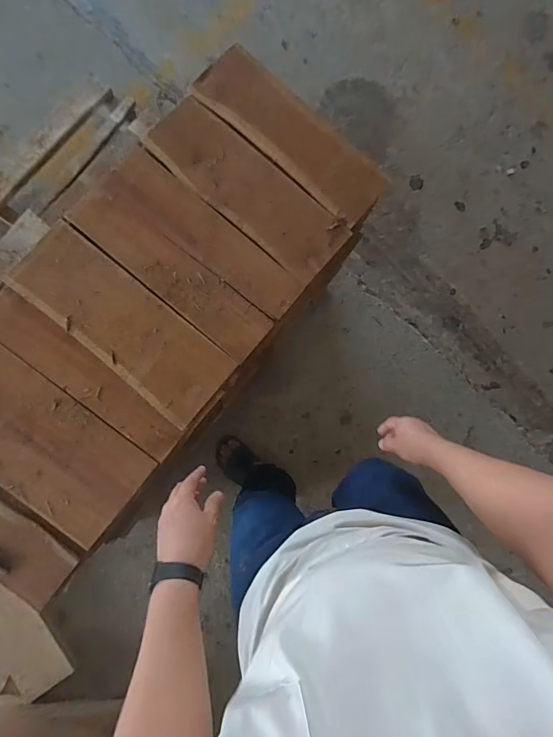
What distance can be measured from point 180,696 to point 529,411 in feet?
4.901

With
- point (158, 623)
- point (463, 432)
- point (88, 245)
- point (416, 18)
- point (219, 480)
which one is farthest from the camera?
point (416, 18)

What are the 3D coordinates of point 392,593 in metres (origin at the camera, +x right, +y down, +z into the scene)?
(0.091, 0.177, 0.325)

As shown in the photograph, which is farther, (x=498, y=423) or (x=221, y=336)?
(x=498, y=423)

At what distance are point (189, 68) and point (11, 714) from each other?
2.156 m

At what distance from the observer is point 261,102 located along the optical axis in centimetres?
100.3

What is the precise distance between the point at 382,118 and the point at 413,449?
1447 millimetres

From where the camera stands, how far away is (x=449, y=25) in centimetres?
170.4

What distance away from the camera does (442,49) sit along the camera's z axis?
67.83 inches

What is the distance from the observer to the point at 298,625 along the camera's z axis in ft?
1.111

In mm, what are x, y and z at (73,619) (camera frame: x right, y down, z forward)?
(-623, 771, 1275)

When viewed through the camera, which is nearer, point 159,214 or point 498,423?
point 159,214

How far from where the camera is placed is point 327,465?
4.498 feet

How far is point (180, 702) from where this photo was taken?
1.348 feet

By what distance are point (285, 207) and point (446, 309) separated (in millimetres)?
818

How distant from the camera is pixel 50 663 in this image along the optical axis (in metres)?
1.224

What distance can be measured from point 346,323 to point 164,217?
74.0 centimetres

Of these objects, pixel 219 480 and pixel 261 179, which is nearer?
pixel 261 179

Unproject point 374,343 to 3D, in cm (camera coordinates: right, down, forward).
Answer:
(34.7, -9.0, 146.6)

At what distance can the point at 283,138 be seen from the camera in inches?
39.42

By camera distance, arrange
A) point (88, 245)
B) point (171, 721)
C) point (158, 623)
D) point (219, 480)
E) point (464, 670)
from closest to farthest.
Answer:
point (464, 670), point (171, 721), point (158, 623), point (88, 245), point (219, 480)

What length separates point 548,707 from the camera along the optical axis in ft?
0.674

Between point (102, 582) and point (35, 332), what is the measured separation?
0.879m
